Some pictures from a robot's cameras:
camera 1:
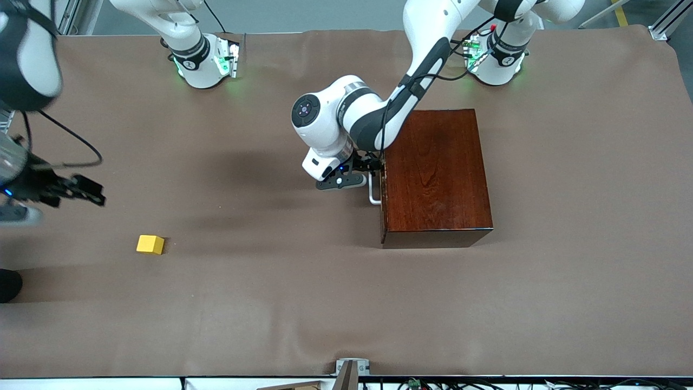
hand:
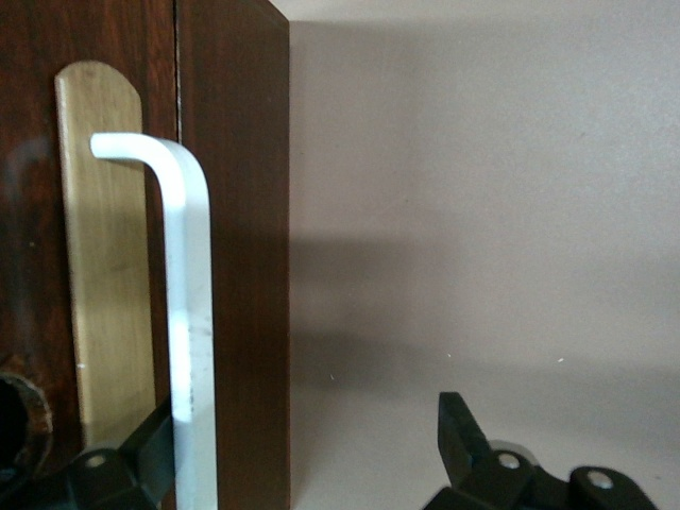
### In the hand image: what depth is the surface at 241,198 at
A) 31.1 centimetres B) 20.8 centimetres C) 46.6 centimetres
B)

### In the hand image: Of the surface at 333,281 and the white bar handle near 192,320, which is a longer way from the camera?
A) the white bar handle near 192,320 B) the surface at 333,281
B)

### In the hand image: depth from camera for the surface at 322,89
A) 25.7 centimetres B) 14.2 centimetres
A)

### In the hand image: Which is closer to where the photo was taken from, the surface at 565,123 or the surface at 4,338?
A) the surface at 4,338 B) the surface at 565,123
A)

